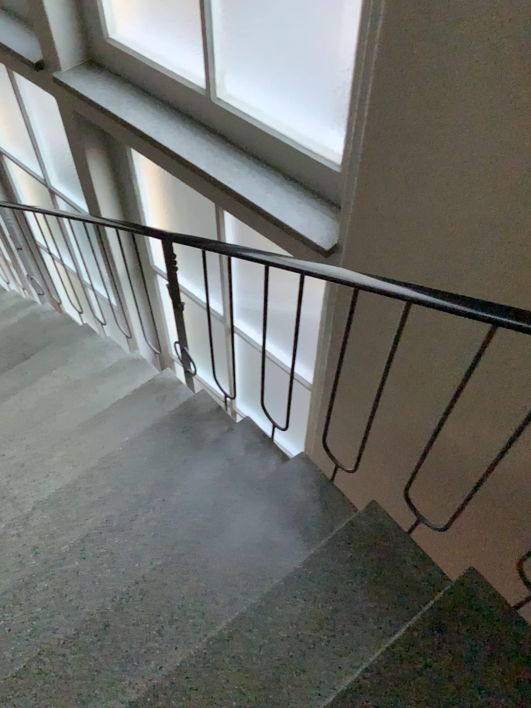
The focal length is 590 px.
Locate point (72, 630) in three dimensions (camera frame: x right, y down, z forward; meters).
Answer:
(-0.56, 0.83, 1.72)

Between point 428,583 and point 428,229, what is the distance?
0.93 m

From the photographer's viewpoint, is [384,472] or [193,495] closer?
[193,495]

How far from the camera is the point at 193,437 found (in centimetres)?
242

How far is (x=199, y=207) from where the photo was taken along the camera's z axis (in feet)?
9.35

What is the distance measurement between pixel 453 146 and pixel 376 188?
276 mm

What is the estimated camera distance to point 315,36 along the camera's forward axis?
165 cm

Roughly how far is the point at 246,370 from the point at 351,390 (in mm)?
1042

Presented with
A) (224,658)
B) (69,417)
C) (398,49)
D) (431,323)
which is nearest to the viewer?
(398,49)

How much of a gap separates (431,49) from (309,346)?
153 cm

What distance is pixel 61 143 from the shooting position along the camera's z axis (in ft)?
10.5

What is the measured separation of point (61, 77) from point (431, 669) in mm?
2523

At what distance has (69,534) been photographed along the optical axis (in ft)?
6.90

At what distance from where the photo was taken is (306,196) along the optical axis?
6.68ft

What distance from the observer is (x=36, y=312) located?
4.24m

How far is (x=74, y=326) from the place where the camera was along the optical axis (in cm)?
392

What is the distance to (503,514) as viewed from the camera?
1944mm

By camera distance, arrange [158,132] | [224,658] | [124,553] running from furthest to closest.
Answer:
1. [158,132]
2. [124,553]
3. [224,658]

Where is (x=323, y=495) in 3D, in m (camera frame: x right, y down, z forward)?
(0.19, 0.48, 1.92)

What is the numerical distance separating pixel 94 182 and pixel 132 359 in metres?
0.95

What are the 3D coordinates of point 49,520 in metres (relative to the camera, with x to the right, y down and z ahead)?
(-0.81, 0.65, 2.20)

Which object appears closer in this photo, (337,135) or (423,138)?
(423,138)

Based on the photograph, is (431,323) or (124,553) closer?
(431,323)
